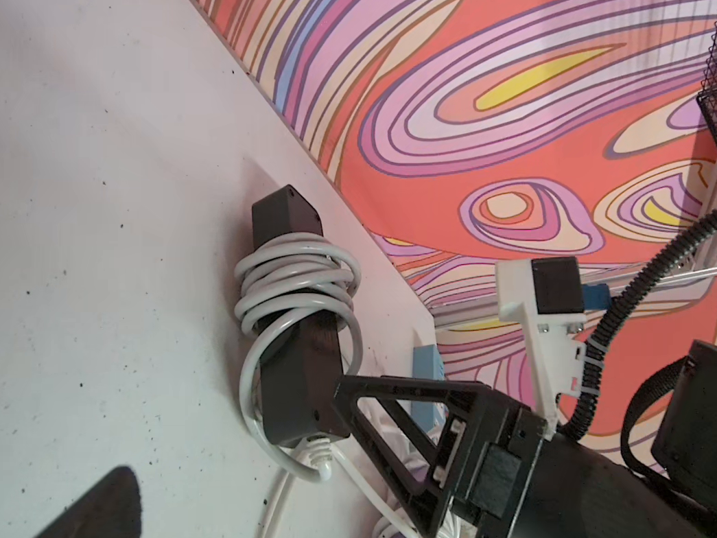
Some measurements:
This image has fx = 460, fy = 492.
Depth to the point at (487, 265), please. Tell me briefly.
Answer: I'd say 0.764 meters.
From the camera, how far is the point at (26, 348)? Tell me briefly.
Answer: That's 0.180 meters.
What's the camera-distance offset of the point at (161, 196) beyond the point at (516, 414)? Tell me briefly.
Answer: That's about 0.039 meters.
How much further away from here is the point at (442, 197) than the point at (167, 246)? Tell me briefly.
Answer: The point at (442, 197) is 0.355 meters farther back.
